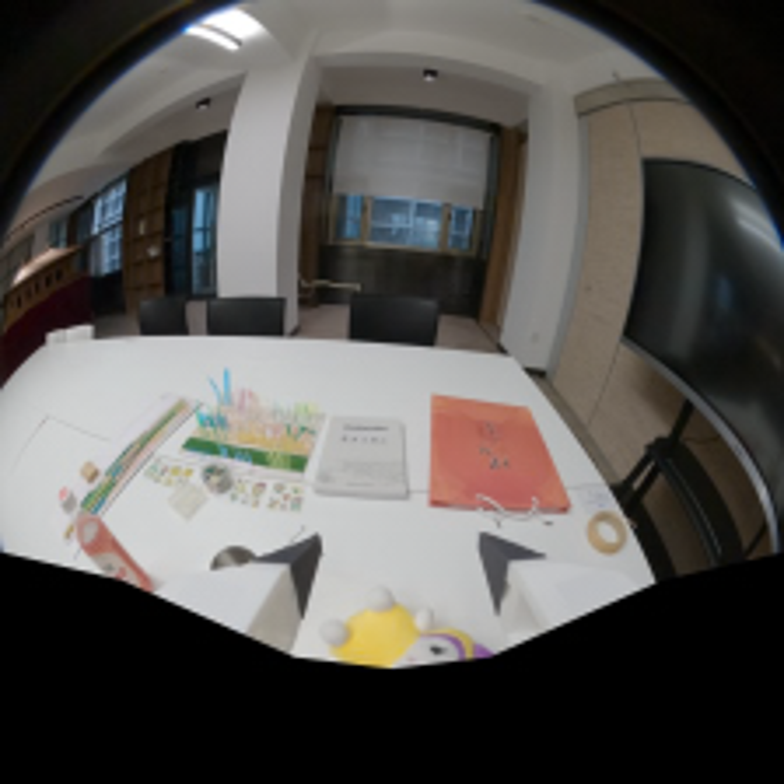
[request] Not the length, the width: how wide is the white book seen at 365,460? Answer in a sentence.
[reply] My estimate is 16.3 centimetres.
